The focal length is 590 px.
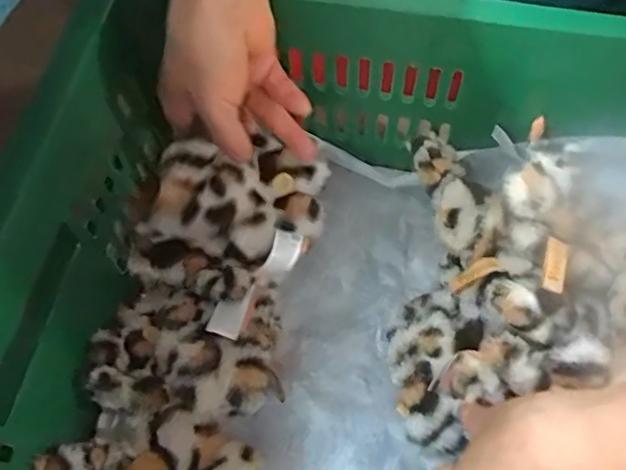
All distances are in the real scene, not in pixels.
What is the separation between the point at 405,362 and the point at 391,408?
42 mm

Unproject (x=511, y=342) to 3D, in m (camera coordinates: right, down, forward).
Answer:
(0.102, 0.055, 0.293)

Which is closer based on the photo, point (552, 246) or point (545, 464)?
point (545, 464)

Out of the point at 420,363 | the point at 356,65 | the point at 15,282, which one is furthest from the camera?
the point at 356,65

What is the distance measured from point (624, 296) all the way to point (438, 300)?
11.9 cm

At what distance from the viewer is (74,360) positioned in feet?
1.142

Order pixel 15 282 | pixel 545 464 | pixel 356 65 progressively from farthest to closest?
1. pixel 356 65
2. pixel 15 282
3. pixel 545 464

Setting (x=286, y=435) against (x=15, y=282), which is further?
(x=286, y=435)

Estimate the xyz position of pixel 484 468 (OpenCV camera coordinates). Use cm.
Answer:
(7.0, 9.6, 23.1)

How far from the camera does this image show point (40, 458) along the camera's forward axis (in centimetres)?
31.6

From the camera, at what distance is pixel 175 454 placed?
13.10 inches

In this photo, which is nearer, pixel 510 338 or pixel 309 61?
pixel 510 338

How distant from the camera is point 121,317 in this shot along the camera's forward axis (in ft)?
1.263

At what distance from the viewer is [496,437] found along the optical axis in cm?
23.0

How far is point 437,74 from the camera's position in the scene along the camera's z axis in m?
0.368

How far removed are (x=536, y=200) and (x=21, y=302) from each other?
264mm

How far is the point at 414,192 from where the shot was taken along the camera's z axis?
44.4 cm

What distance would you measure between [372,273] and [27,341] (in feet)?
0.704

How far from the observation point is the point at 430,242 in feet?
1.409

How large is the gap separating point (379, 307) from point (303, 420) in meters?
0.090

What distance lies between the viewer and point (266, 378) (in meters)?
0.344

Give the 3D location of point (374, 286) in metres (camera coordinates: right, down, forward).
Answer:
(0.043, 0.036, 0.409)

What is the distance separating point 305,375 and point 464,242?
0.129m
